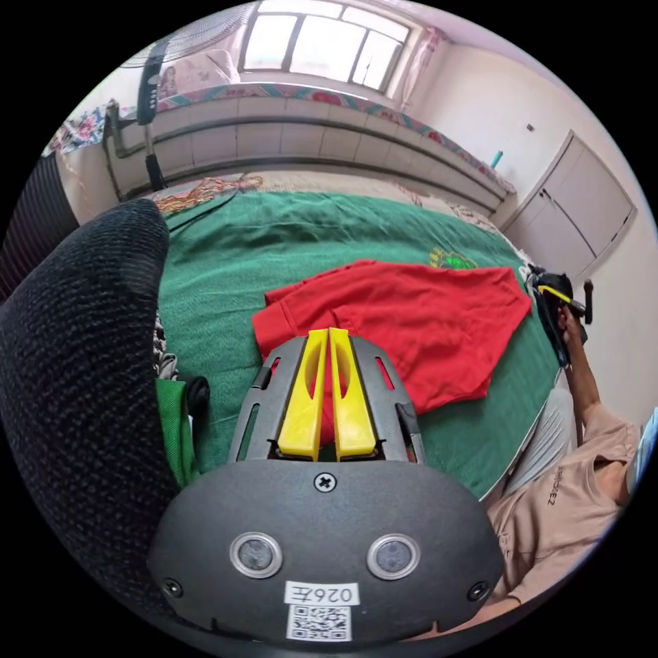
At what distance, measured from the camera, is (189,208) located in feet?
1.33

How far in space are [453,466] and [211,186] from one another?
1.05 metres

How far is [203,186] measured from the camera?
1.497 ft

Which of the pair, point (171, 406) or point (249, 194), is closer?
point (171, 406)

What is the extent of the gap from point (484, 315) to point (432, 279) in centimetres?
22.2

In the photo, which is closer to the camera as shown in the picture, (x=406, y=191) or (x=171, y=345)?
(x=171, y=345)

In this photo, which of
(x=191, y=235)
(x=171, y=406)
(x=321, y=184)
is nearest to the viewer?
(x=171, y=406)

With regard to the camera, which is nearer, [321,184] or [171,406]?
[171,406]

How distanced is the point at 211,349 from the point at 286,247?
0.30 m

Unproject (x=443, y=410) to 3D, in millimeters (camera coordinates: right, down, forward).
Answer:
(228, 151, 333)

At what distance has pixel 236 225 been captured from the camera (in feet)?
1.37

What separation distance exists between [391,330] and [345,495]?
1.107 feet

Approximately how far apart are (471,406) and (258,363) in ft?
1.48

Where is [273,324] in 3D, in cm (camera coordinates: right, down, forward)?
(-9.4, -1.9, 30.8)

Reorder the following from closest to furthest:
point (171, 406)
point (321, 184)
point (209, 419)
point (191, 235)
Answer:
point (171, 406) < point (209, 419) < point (191, 235) < point (321, 184)

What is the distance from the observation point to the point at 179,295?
0.32 m

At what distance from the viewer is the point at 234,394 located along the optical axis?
0.910ft

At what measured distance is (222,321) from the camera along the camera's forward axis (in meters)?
0.32

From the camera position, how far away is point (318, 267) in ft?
1.40

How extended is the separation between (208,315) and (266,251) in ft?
0.71

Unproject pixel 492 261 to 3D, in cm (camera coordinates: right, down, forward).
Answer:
(81.3, -37.3, 72.3)

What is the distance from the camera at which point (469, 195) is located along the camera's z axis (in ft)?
5.56

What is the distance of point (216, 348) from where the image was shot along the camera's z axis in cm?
30.0
